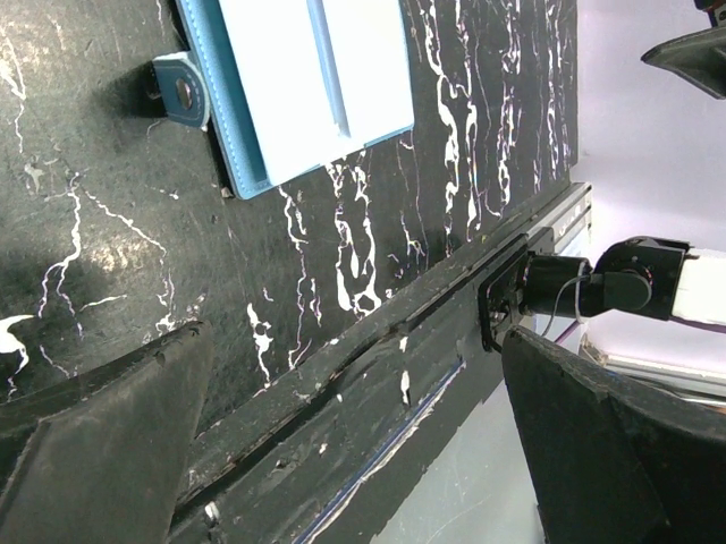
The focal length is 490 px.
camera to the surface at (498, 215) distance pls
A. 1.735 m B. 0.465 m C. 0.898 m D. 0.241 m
B

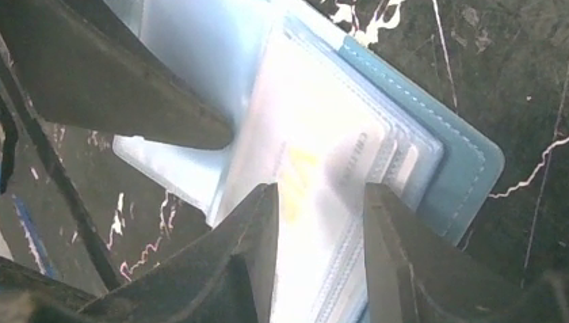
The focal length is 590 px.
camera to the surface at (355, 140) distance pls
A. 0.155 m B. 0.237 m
A

